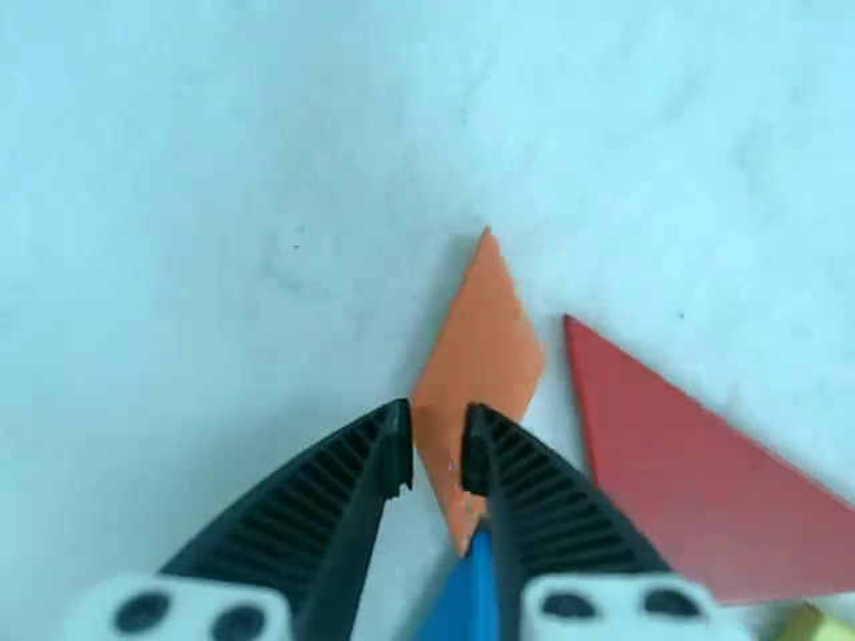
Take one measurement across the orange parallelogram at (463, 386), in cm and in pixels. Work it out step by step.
Actual size: about 2.7 cm
Opposite edges: (423, 370), (526, 411)
Size in the image = sqrt((526 - 423)^2 + (411 - 370)^2) = 111 px
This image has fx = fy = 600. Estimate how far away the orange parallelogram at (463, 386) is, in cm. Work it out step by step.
Distance = focal length * actual size / size in the image = 600 * 2.7 / 111 = 14.6 cm
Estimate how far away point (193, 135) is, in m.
0.15
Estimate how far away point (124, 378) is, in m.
0.16
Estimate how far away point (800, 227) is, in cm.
13.6
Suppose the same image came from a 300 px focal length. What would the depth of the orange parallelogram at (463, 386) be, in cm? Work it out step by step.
Distance = focal length * actual size / size in the image = 300 * 2.7 / 111 = 7.3 cm
